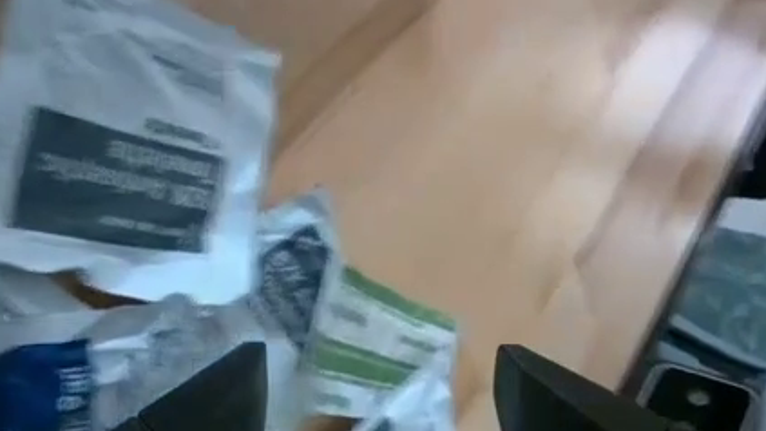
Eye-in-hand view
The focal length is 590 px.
Gripper-to-white packet at column 114, row 183 alignment offset, please. In millimeters, please. A rough figure will do. Tell me briefly. 47 millimeters to the left and 35 millimeters up, roughly.
Compute the depth of the white packet at column 114, row 183 in camera coordinates. In millimeters, please. A rough figure will do. Tell me briefly. Somewhere near 101 millimeters.
